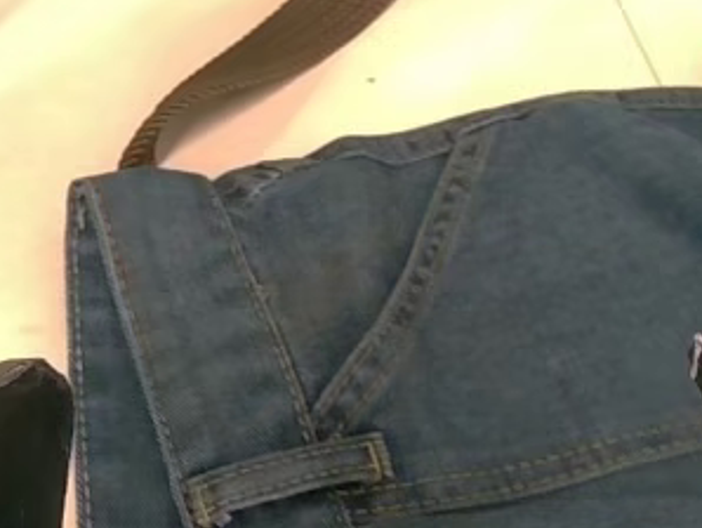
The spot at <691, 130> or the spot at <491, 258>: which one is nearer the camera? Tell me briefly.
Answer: The spot at <491, 258>, I think.
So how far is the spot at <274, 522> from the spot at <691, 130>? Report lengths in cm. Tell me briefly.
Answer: Roughly 22.3 cm in a straight line.
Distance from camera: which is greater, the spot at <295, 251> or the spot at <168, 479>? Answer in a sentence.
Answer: The spot at <295, 251> sits farther back.
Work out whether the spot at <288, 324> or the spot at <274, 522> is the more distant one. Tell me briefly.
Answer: The spot at <288, 324>.
